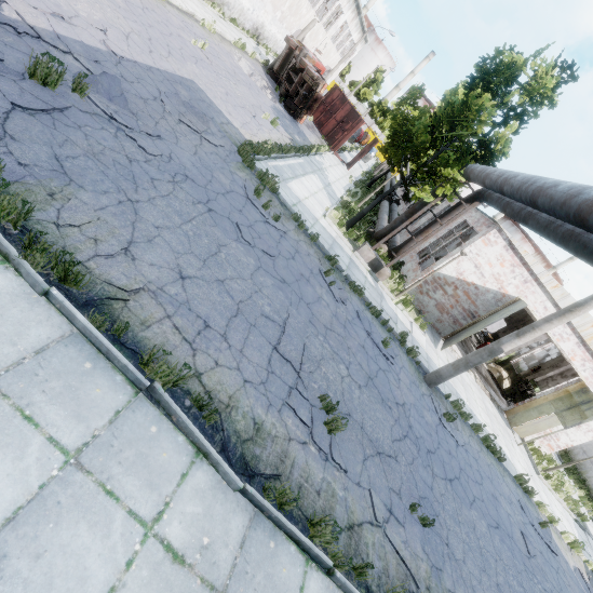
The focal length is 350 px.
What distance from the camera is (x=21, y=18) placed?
21.1 feet

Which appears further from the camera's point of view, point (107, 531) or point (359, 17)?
point (359, 17)

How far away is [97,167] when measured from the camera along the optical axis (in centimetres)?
564

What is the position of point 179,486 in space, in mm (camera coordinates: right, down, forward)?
(-1265, 2057, 3568)

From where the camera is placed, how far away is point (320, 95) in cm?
2287

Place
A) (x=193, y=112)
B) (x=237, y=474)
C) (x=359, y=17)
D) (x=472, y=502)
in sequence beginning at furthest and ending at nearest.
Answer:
(x=359, y=17)
(x=193, y=112)
(x=472, y=502)
(x=237, y=474)

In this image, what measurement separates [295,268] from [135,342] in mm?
5675

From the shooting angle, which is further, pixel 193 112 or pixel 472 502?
pixel 193 112

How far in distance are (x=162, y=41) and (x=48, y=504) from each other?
14330 mm

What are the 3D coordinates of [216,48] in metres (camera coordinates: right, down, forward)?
(-4.15, -12.68, 18.24)

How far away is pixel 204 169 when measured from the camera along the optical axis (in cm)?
871

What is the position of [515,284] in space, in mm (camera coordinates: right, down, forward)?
(10184, -504, 16731)

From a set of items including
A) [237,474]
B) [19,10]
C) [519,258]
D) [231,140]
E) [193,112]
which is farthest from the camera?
[519,258]

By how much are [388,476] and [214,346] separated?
447 centimetres

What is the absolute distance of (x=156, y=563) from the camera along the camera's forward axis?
2.99 meters

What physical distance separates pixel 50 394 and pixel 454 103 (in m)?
15.4

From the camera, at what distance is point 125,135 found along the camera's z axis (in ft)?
22.5

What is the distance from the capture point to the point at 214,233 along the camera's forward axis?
284 inches

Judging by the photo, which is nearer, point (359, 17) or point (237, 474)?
point (237, 474)

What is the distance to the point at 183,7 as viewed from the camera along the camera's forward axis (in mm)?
17217

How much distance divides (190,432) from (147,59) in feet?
35.5

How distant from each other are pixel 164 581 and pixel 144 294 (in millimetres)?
3341

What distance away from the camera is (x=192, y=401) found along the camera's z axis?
4305mm
